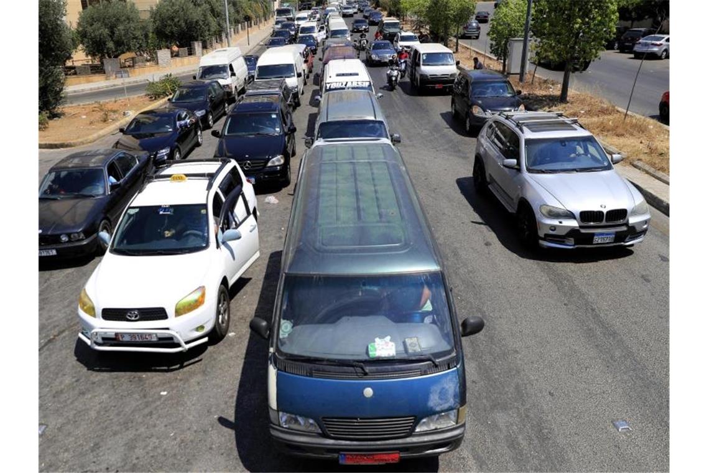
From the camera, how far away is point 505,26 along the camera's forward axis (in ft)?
87.5

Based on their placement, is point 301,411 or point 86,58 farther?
point 86,58

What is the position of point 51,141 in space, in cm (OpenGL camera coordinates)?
(-1092, 342, -1970)

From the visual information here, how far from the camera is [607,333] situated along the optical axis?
741 centimetres

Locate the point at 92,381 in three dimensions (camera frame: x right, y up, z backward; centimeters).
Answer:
(-326, -181, -681)

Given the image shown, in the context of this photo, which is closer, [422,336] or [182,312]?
[422,336]

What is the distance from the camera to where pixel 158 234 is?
7805 millimetres

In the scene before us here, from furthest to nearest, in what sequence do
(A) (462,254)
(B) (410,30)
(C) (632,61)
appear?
(B) (410,30), (C) (632,61), (A) (462,254)

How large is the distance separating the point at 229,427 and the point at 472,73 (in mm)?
15992

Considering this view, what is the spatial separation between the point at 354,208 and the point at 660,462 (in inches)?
162

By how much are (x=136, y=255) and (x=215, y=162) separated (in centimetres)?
263

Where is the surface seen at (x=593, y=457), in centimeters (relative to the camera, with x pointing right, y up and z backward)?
(236, -218, -540)

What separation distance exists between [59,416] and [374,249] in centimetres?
407

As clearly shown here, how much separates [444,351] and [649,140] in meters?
13.9

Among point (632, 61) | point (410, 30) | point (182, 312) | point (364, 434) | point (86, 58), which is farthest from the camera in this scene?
point (410, 30)

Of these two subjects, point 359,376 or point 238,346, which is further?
point 238,346

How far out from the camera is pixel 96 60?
3856 centimetres

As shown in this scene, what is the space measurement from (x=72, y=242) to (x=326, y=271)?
6.56m

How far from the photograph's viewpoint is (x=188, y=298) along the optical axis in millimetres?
6883

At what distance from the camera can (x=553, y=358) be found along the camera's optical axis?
22.7 feet

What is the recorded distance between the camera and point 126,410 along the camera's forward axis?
20.6 ft

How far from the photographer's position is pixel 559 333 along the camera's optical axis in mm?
7449

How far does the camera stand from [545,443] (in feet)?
18.3
